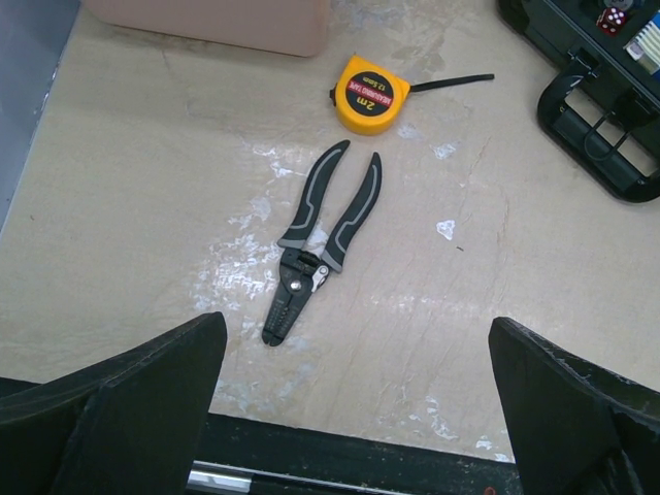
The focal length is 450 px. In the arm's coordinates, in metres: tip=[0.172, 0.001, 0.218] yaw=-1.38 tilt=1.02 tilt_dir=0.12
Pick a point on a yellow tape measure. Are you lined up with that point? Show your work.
Yellow tape measure: pixel (368, 95)
Spot straight below the gripper: (335, 325)
Error right in the image ≈ 0.022 m
Error up in the image ≈ 0.188 m
Image right, in the arm's axes = (cos(yaw), sin(yaw)) = (cos(-1.38), sin(-1.38)) = (0.190, -0.982)
Image up, in the arm's axes = (-sin(yaw), cos(yaw)) = (0.982, 0.190)
Move = error right × image right + error up × image up = 0.022 × (0.190, -0.982) + 0.188 × (0.982, 0.190) = (0.189, 0.014) m
New position = tip + move = (0.172, 0.001) + (0.189, 0.014) = (0.361, 0.015) m
Distance to move = √(0.189² + 0.014²) = 0.190 m
Lined up (within 0.02 m)? 0.190 ≥ 0.02, so no
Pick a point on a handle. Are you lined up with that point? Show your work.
Handle: pixel (350, 222)
Spot straight below the gripper: (335, 325)
Error right in the image ≈ 0.010 m
Error up in the image ≈ 0.083 m
Image right, in the arm's axes = (cos(yaw), sin(yaw)) = (cos(-1.38), sin(-1.38)) = (0.190, -0.982)
Image up, in the arm's axes = (-sin(yaw), cos(yaw)) = (0.982, 0.190)
Move = error right × image right + error up × image up = 0.010 × (0.190, -0.982) + 0.083 × (0.982, 0.190) = (0.083, 0.006) m
New position = tip + move = (0.172, 0.001) + (0.083, 0.006) = (0.255, 0.007) m
Distance to move = √(0.083² + 0.006²) = 0.083 m
Lined up (within 0.02 m)? 0.083 ≥ 0.02, so no
